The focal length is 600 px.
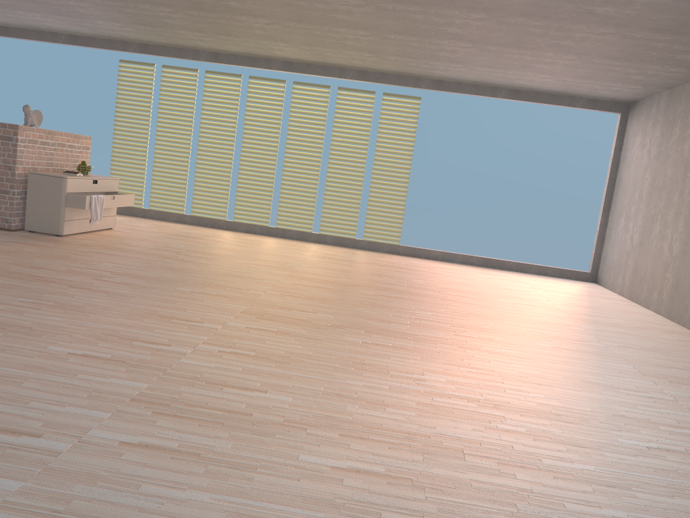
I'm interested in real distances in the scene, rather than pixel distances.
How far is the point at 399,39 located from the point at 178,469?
17.7 feet

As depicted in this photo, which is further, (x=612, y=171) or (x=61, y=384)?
(x=612, y=171)

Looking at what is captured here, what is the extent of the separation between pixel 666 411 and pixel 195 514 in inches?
101

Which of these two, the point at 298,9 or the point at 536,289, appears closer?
the point at 298,9

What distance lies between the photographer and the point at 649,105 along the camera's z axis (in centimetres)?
735

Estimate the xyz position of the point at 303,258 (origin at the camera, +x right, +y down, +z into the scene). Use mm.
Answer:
(-477, -4, 6878)

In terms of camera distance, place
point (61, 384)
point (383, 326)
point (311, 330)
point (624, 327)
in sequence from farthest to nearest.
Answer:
1. point (624, 327)
2. point (383, 326)
3. point (311, 330)
4. point (61, 384)

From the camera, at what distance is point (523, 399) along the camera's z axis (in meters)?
3.00

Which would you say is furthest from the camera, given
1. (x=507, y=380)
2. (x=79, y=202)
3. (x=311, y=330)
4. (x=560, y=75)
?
(x=560, y=75)

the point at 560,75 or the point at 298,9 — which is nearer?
the point at 298,9

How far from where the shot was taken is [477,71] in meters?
7.29

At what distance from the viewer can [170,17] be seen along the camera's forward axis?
263 inches

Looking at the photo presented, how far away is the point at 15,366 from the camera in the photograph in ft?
8.30

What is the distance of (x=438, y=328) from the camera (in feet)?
14.1

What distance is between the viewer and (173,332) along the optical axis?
332cm

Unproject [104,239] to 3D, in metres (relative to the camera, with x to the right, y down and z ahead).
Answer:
(-2.52, -0.20, 6.27)

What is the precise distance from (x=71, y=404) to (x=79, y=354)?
1.93 feet

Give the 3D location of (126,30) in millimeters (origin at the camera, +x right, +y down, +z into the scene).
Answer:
(-2817, -2947, 7698)

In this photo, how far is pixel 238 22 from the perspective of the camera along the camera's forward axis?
255 inches

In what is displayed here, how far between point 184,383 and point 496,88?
6843 millimetres

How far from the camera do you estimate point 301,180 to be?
339 inches

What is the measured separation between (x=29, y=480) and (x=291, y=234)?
277 inches

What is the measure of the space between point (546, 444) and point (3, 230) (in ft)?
18.4
